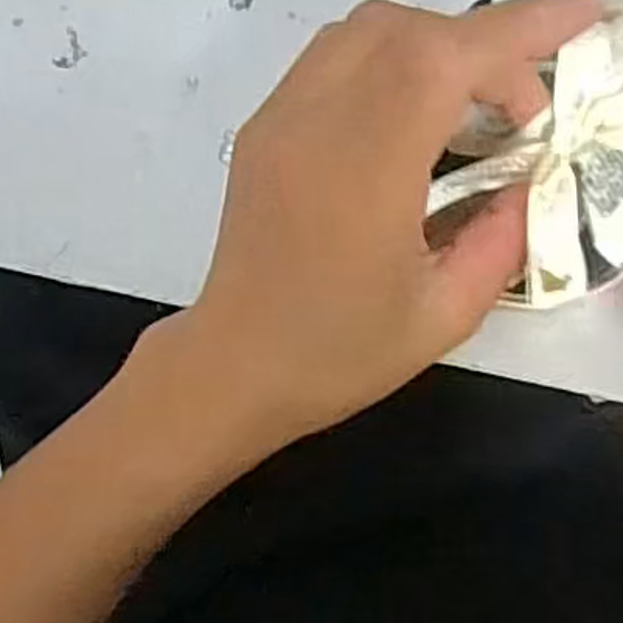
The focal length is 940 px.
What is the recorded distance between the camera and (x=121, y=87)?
1.082 ft

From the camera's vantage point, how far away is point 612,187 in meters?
0.256

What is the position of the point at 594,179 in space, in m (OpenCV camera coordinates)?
(0.076, -0.036, 0.254)

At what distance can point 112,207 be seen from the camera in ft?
1.080

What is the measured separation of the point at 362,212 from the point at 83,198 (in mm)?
147

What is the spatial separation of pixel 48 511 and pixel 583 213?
0.585 ft

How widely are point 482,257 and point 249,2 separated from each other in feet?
0.460

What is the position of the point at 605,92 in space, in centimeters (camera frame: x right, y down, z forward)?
(7.5, -5.7, 24.0)

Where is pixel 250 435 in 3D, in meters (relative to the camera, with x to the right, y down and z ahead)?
(-0.017, 0.033, 0.260)

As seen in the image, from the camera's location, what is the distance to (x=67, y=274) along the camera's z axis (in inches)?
12.88

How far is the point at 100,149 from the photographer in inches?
12.95

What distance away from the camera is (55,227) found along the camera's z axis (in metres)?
0.329

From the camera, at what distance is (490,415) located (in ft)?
1.499

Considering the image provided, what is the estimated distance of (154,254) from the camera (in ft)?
1.079

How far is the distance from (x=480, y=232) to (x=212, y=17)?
0.140 metres

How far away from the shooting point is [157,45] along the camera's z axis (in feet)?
1.082
